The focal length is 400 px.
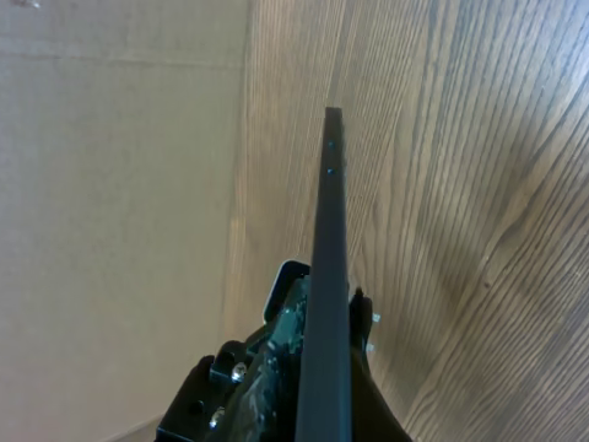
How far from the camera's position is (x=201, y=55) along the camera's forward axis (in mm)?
483

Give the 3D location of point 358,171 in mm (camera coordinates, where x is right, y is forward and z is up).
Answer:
(67, 408, 51)

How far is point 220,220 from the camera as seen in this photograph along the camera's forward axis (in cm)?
62.9

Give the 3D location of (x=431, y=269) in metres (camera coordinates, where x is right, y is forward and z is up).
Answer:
(0.128, 0.364, -0.045)

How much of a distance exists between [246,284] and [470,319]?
39.1 cm

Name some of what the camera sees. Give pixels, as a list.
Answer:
- thin dark slab (329,270)

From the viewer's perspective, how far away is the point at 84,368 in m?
0.62

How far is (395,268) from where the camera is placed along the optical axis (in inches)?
15.66

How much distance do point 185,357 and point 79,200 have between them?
0.39 meters

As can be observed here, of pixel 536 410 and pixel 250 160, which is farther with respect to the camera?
pixel 250 160

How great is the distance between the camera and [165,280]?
62.5 cm

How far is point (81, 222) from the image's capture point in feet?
1.65

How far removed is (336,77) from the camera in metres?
0.40

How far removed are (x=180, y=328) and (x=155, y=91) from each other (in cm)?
40.6

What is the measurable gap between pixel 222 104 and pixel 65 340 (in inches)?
15.50

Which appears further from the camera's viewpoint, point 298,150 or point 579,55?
point 298,150

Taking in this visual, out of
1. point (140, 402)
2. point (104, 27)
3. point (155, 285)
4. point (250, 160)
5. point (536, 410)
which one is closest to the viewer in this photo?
point (536, 410)

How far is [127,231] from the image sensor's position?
0.54m
